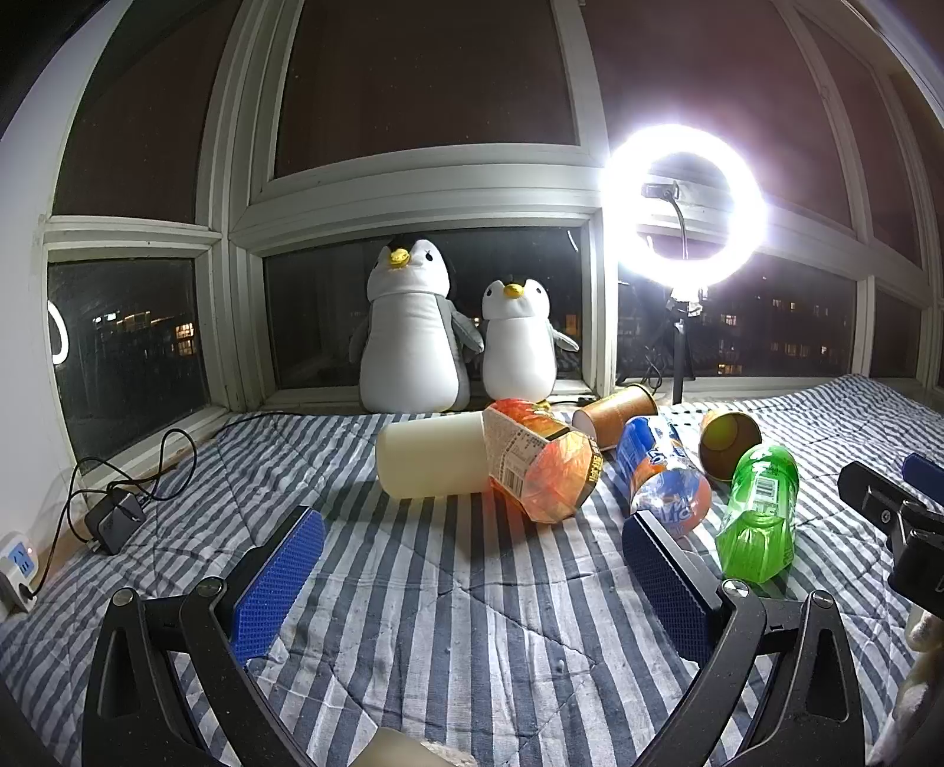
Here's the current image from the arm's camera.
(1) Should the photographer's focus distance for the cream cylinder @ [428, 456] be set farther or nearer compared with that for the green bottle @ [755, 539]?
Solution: Farther.
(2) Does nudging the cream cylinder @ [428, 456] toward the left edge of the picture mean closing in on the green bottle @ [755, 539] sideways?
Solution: No.
